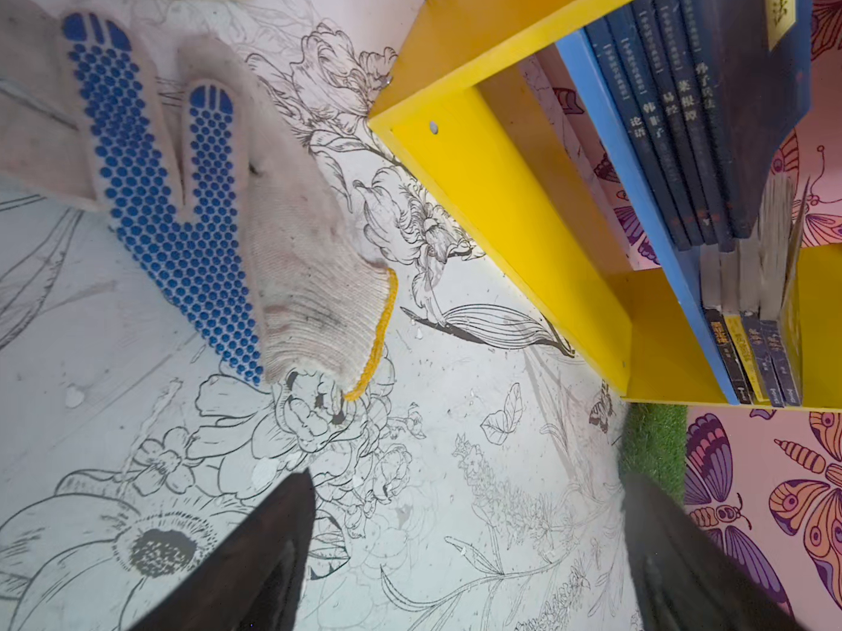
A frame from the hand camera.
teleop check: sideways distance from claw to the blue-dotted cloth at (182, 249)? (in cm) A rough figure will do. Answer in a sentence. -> The horizontal offset in the image from the tool tip to the blue-dotted cloth at (182, 249) is 12 cm left.
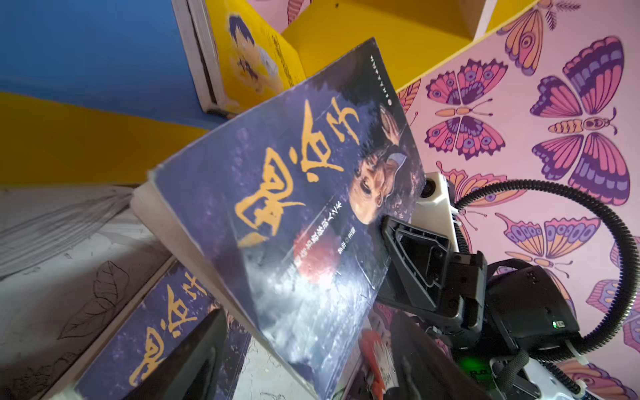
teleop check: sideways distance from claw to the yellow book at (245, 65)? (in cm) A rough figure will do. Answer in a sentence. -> The horizontal offset in the image from the tool tip to the yellow book at (245, 65) is 6 cm left.
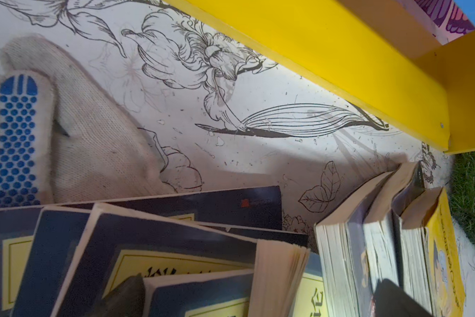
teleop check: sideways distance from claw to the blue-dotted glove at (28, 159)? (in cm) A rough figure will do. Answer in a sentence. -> The horizontal offset in the image from the tool tip to the blue-dotted glove at (28, 159) is 12 cm left.
